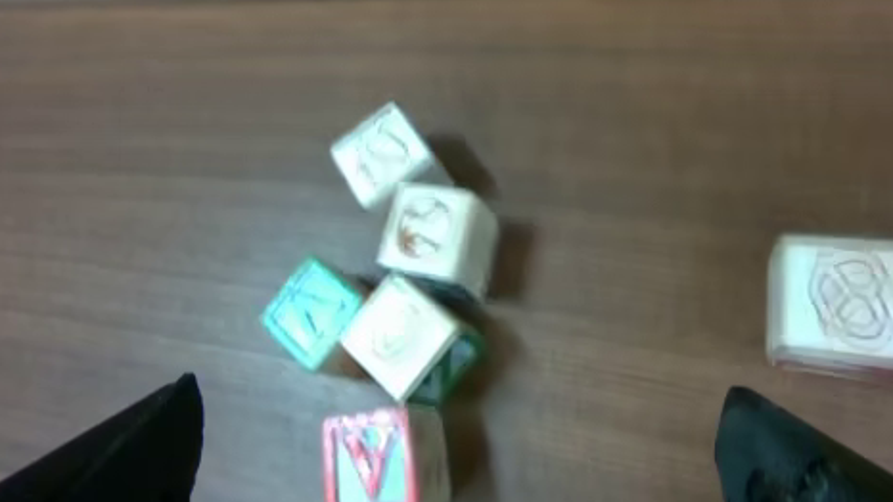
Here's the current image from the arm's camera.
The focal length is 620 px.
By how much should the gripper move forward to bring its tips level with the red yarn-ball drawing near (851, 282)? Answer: 7 centimeters.
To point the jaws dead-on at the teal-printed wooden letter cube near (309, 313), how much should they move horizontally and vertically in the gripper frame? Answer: Left: 5 centimeters; down: 5 centimeters.
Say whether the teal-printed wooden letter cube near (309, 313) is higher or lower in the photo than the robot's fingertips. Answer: Higher.
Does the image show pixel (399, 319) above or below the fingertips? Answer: Above.
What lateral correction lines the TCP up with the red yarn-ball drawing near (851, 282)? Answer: Right: 10 centimeters.
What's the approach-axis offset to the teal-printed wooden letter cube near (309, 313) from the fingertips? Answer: 10 centimeters.
